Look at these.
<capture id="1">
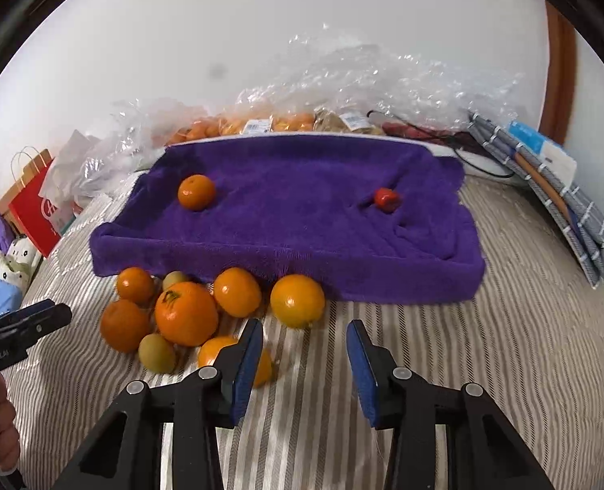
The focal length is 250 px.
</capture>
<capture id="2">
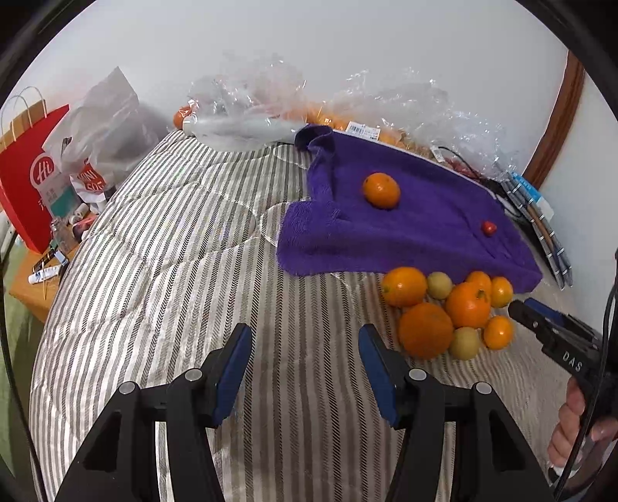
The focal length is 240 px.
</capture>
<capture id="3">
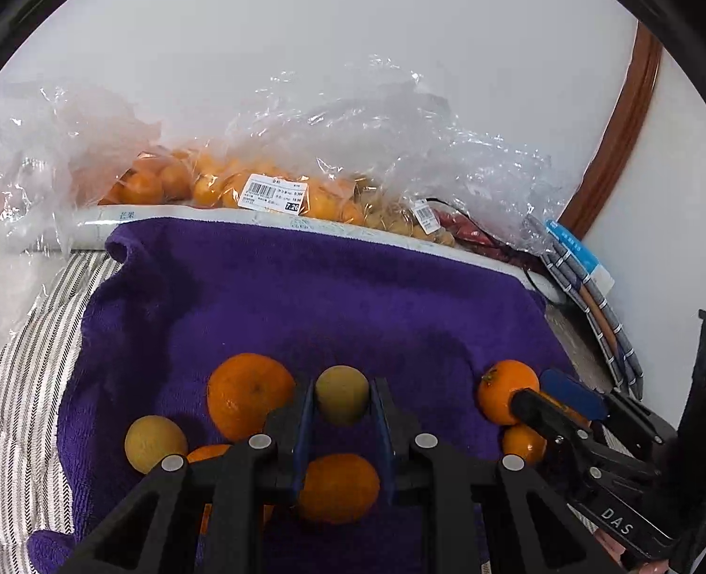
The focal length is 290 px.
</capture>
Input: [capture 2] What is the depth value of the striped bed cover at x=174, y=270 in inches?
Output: 6.1 inches.
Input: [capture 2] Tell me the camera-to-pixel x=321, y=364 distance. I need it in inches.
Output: 5.4 inches.
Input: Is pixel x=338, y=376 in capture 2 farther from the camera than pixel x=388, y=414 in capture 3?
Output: Yes.
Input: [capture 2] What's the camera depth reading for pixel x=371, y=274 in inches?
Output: 7.5 inches.
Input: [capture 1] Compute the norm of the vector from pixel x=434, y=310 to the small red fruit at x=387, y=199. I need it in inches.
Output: 4.2 inches.
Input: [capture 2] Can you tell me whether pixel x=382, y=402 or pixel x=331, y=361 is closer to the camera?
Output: Pixel x=382, y=402.
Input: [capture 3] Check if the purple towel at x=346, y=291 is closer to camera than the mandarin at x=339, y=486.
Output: No.
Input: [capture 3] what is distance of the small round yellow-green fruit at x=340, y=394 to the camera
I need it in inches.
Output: 4.1 inches.
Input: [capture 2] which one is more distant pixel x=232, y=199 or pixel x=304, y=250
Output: Pixel x=232, y=199.
